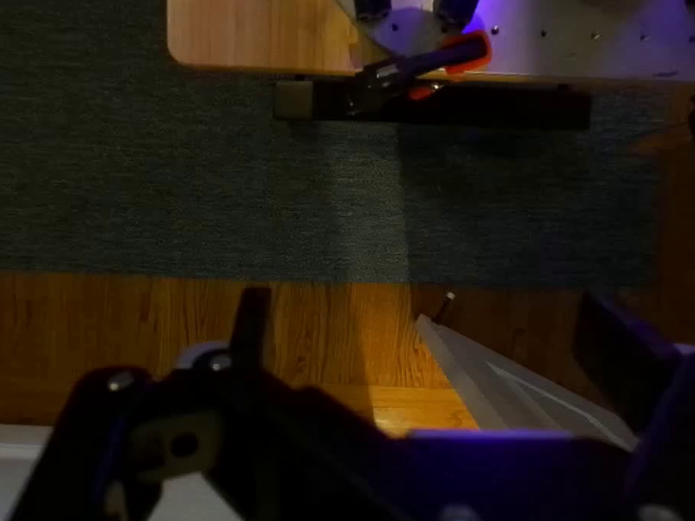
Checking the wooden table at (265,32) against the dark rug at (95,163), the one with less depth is the wooden table.
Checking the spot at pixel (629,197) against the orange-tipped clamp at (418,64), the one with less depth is the orange-tipped clamp at (418,64).
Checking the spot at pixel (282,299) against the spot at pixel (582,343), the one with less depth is the spot at pixel (582,343).
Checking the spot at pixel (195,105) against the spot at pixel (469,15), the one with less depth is the spot at pixel (469,15).
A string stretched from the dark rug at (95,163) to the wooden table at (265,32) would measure 97 cm.
